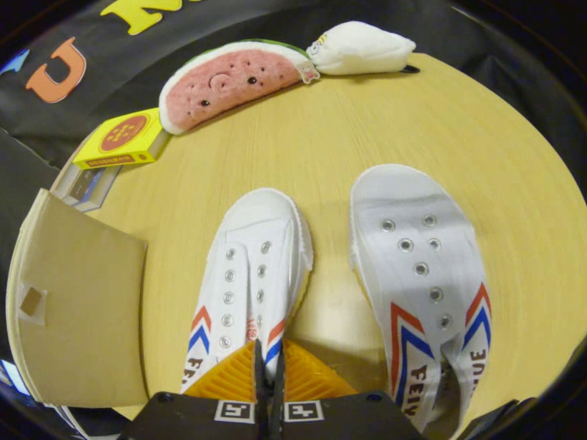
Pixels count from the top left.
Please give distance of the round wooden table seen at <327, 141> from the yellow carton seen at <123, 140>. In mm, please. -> 431 millimetres
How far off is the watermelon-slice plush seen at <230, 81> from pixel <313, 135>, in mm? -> 191 millimetres
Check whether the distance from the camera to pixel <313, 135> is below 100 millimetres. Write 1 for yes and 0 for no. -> 0
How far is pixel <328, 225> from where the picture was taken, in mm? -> 191 millimetres
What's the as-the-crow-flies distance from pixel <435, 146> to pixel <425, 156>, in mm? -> 28 millimetres
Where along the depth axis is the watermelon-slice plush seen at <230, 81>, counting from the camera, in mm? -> 299 millimetres
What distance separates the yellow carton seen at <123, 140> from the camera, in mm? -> 369 millimetres
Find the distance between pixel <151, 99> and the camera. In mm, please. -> 522 millimetres
